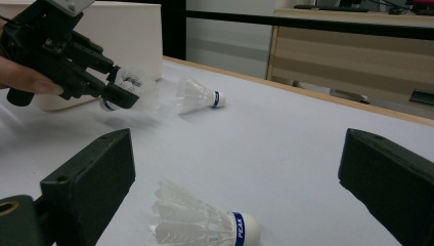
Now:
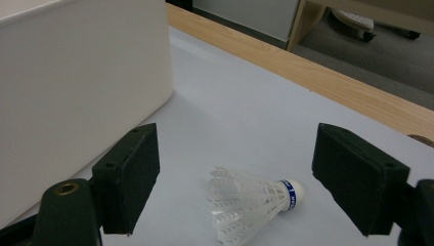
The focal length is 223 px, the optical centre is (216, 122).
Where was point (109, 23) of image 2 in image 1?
[136, 19]
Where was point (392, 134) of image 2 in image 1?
[285, 92]
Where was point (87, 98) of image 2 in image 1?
[119, 51]
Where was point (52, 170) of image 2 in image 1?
hidden
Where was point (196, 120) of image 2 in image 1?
[173, 86]
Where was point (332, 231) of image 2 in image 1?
[239, 114]
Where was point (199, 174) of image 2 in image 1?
[171, 99]
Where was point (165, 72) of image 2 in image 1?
[157, 58]
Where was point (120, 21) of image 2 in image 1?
[140, 20]
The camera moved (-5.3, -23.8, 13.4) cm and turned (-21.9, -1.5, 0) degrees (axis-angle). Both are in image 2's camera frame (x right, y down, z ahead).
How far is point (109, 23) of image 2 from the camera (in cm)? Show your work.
Match in image 1: (136, 19)
Lens distortion: small
With the camera's turn undone = (136, 19) rotated by (21.9, 1.5, 0) degrees = (118, -112)
Disparity in y = -112 − 23 = -135 px
Pixels from centre = -112 − 122 = -234 px
Depth = (focal length × move down − pixels from centre × move ahead) / disparity = (223 × (-23.8) − (-234) × 13.4) / (-135) = (-5307.4 − (-3135.6)) / (-135) = -2171.8 / (-135) = 16.1 cm
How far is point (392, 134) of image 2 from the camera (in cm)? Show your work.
Match in image 1: (285, 92)
Lens distortion: small
With the camera's turn undone = (285, 92) rotated by (21.9, 1.5, 0) degrees = (302, -5)
Disparity in y = -5 − 134 = -139 px
Pixels from centre = -5 − 122 = -127 px
Depth = (focal length × move down − pixels from centre × move ahead) / disparity = (223 × (-23.8) − (-127) × 13.4) / (-139) = (-5307.4 − (-1701.8)) / (-139) = -3605.6 / (-139) = 25.9 cm
